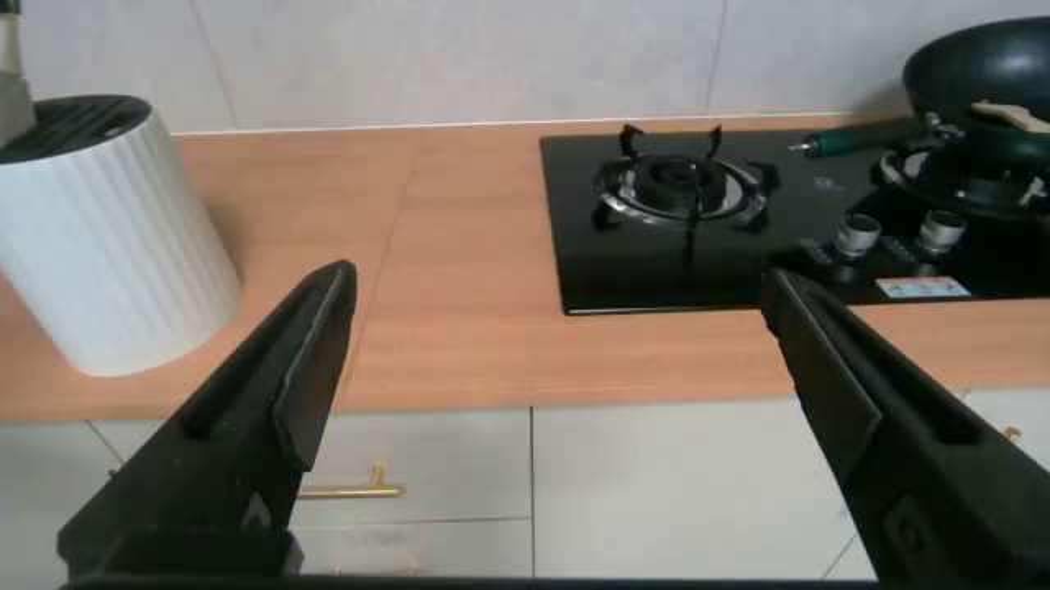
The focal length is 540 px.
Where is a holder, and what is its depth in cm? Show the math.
Location: (112, 230)
Opposite edges: (35, 102), (165, 363)
Size in the image = √((165 − 35)² + (363 − 102)²) = 292 px
Physical size ≈ 23.2 cm
Distance from the camera = focal length × physical size ÷ size in the image = 540 × 23.2 ÷ 292 = 42.9 cm
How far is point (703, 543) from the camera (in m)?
0.642
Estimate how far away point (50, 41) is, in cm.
81.3
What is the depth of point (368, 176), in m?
0.748
